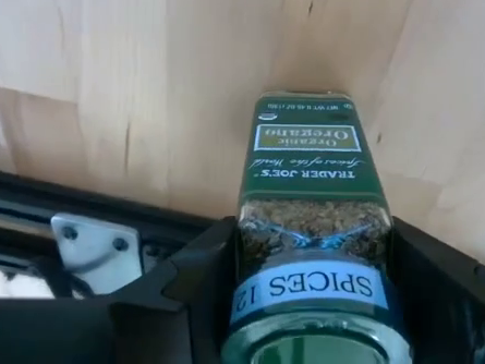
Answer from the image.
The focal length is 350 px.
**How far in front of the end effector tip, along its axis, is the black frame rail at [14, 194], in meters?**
0.090

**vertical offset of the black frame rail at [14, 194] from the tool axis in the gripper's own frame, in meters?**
down 0.027

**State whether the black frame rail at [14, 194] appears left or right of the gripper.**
left

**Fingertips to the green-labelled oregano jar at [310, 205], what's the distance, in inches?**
0.8

